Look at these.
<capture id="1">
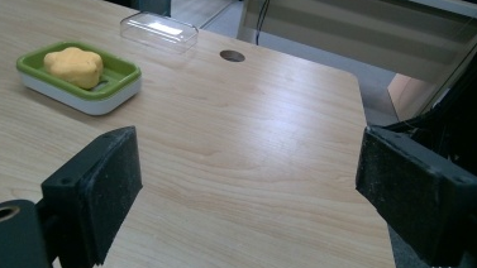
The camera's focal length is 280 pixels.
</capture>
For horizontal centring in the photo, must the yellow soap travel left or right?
right

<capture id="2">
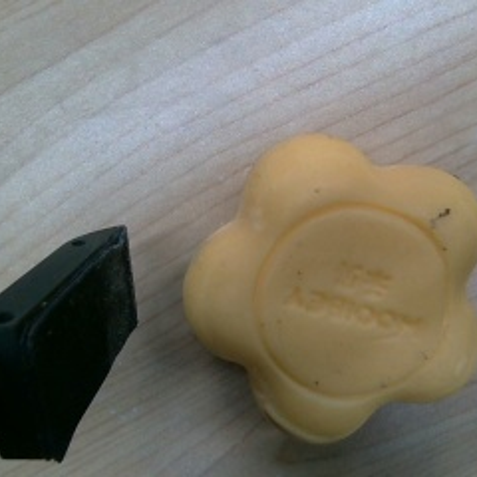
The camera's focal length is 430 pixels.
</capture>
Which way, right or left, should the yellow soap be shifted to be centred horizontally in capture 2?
left

